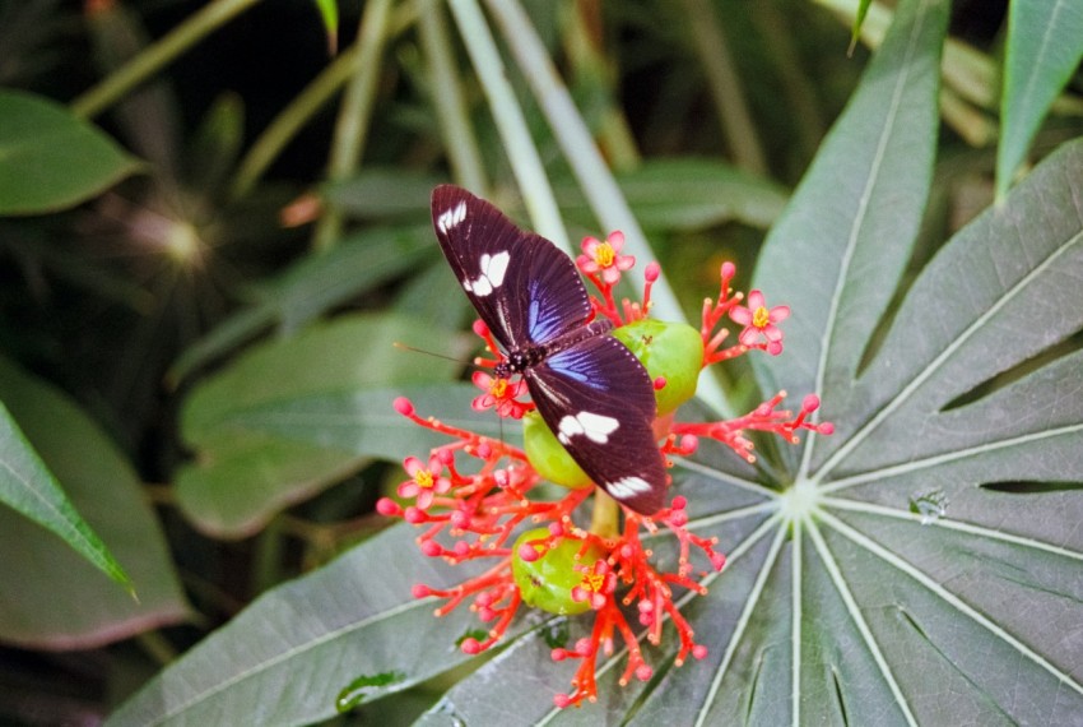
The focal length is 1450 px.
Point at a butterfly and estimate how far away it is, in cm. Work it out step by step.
Location: (557, 346)
Edges: (447, 185), (661, 504)
Apparent span = √((661 - 447)² + (504 - 185)²) = 384 px
True span ≈ 7.0 cm
Depth = focal length × true span / apparent span = 1450 × 7.0 / 384 = 26.4 cm
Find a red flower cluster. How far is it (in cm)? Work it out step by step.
Location: (565, 550)
Edges: (461, 646), (756, 293)
Apparent span = √((756 - 461)² + (646 - 293)²) = 460 px
True span ≈ 8.4 cm
Depth = focal length × true span / apparent span = 1450 × 8.4 / 460 = 26.5 cm
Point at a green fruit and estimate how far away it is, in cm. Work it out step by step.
Location: (667, 357)
Edges: (644, 319), (691, 397)
Apparent span = √((691 - 644)² + (397 - 319)²) = 91 px
True span ≈ 1.6 cm
Depth = focal length × true span / apparent span = 1450 × 1.6 / 91 = 25.5 cm
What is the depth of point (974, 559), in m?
0.266
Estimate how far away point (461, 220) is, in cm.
27.2
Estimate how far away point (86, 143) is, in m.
0.349
